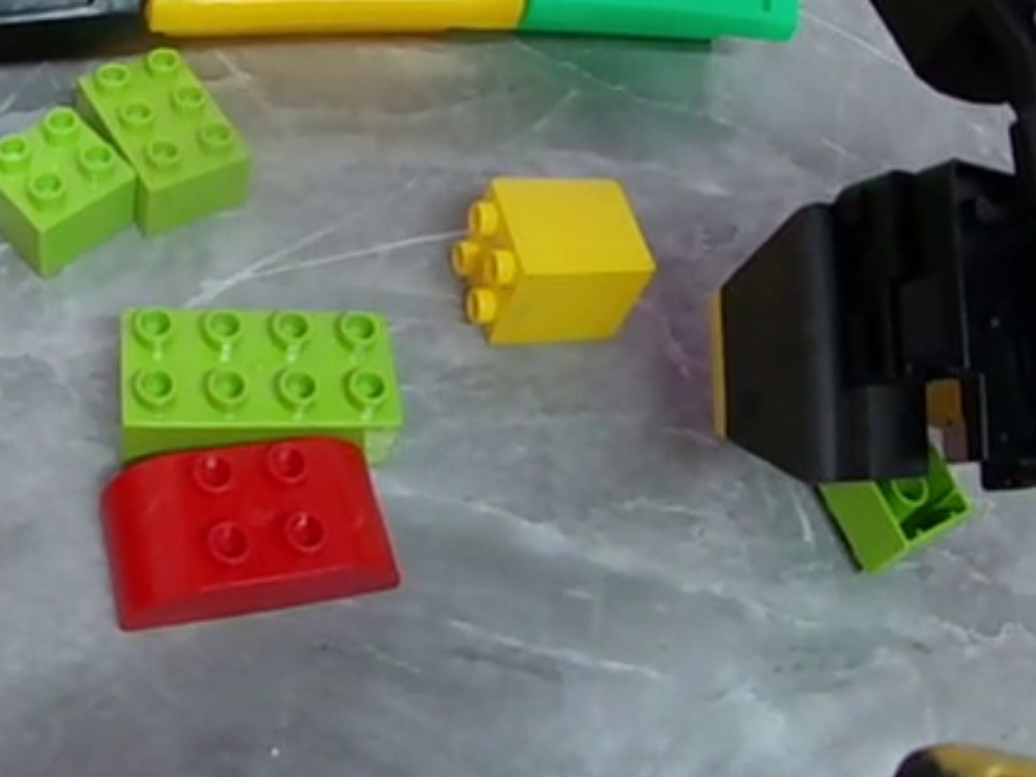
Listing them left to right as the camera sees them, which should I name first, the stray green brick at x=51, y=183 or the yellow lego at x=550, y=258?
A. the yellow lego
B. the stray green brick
B
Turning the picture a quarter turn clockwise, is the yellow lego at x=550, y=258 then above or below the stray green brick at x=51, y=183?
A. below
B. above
A
